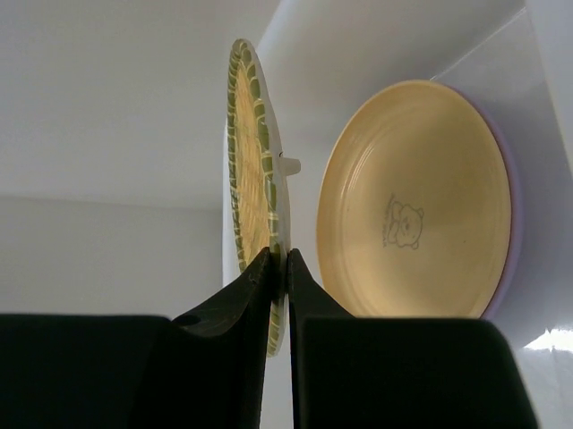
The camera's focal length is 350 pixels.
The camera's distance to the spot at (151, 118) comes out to 381 mm.
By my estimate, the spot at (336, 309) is 84 mm from the camera.
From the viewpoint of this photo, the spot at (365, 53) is 252 mm away.
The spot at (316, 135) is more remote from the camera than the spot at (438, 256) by 116 mm.
